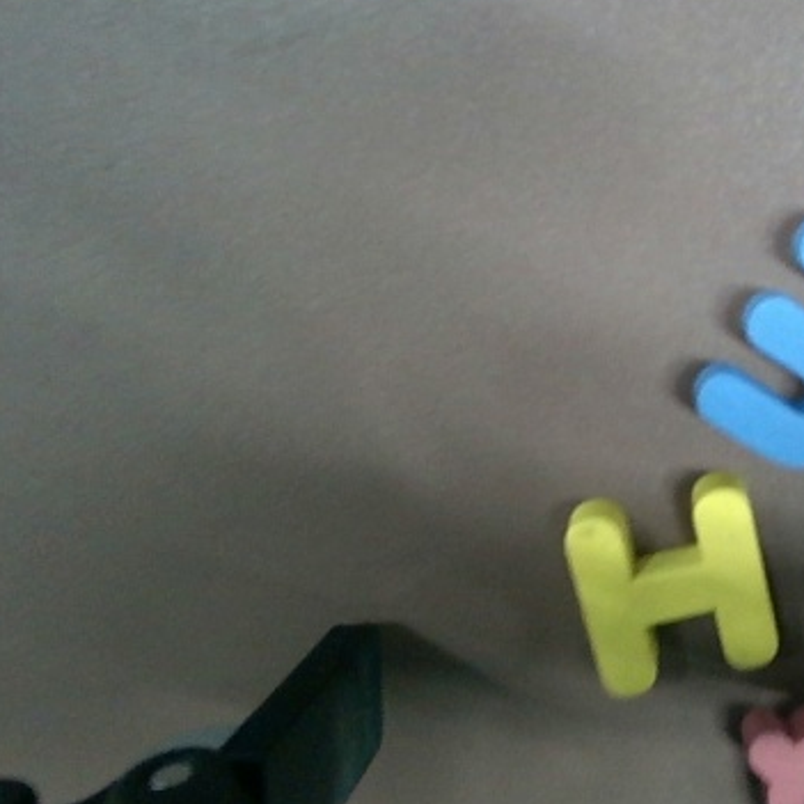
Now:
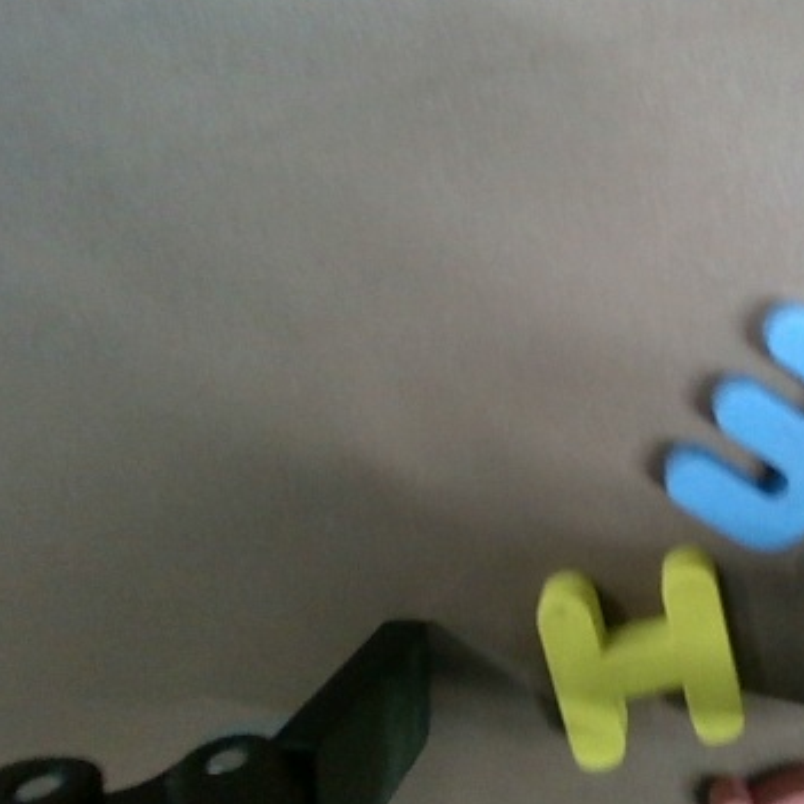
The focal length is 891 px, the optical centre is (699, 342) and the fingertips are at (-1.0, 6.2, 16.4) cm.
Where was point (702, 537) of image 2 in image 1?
[733, 459]
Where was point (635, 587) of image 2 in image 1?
[664, 514]
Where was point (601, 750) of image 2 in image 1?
[632, 675]
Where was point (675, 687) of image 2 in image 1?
[707, 613]
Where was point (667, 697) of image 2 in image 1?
[697, 631]
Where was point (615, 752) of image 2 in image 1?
[646, 677]
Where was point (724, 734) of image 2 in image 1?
[759, 656]
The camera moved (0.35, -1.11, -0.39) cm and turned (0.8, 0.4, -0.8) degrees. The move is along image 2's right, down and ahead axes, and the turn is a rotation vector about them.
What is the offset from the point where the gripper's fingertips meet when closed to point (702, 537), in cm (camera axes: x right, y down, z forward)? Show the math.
In image 1: (733, 459)
Lens distortion: small
Corrected for the turn = (733, 459) rotated by (-0.8, -0.4, 0.8) degrees = (725, 472)
Disparity in y = 472 - 537 = -65 px
Pixels from centre = 472 - 342 = 130 px
Depth = (focal length * move down - pixels from centre * move ahead) / disparity = (891 * (-1.11) - 130 * (-0.39)) / (-65) = (-989.01 - (-50.7)) / (-65) = -938.31 / (-65) = 14.4 cm
Right of the camera = (x - centre x) * depth / focal length = (702 - 699) * 14.4 / 891 = 0.0 cm
Down from the camera = (y - centre y) * depth / focal length = (537 - 342) * 14.4 / 891 = 3.2 cm
Offset = (right, down, depth) - fingertips = (0.0, 3.2, 14.4) - (-1.0, 6.2, 16.4) = (1.0, -3.0, -2.0) cm
Between the fingers? no
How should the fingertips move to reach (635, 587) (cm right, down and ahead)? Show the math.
In image 1: (664, 514)
Lens distortion: small
Corrected for the turn = (664, 514) rotated by (-0.8, -0.4, 0.8) degrees = (655, 526)
Disparity in y = 526 - 587 = -61 px
Pixels from centre = 526 - 342 = 184 px
Depth = (focal length * move down - pixels from centre * move ahead) / disparity = (891 * (-1.11) - 184 * (-0.39)) / (-61) = (-989.01 - (-71.76)) / (-61) = -917.25 / (-61) = 15.0 cm
Right of the camera = (x - centre x) * depth / focal length = (635 - 699) * 15.0 / 891 = -1.1 cm
Down from the camera = (y - centre y) * depth / focal length = (587 - 342) * 15.0 / 891 = 4.1 cm
Offset = (right, down, depth) - fingertips = (-1.1, 4.1, 15.0) - (-1.0, 6.2, 16.4) = (-0.1, -2.1, -1.4) cm
Between the fingers? no
